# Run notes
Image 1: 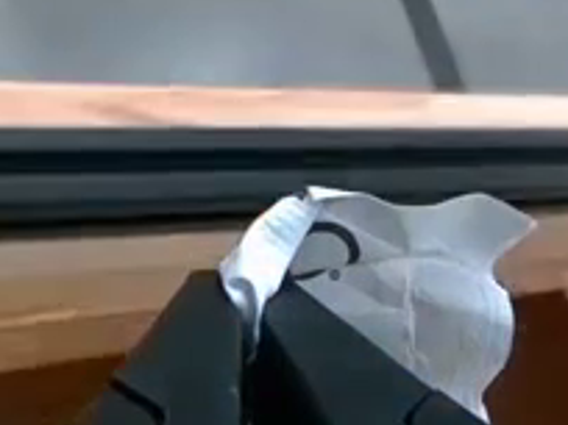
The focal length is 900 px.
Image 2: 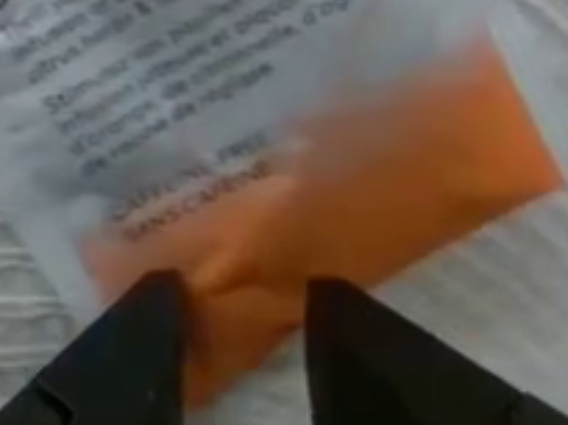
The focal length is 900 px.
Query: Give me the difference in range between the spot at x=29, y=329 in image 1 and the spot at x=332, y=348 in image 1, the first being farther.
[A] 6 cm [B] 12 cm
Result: A
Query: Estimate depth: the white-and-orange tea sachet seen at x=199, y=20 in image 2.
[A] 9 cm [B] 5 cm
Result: A
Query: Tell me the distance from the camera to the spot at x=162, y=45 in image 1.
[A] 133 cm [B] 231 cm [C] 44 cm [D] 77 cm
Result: A
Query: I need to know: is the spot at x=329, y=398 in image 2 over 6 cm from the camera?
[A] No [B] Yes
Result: B
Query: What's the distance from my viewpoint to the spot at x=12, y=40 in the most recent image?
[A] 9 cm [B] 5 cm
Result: A
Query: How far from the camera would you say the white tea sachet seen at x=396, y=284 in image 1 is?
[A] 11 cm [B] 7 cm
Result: A
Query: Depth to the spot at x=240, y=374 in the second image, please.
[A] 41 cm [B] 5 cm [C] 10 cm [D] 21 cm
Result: C
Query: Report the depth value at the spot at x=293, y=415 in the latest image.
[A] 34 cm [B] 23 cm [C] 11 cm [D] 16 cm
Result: C
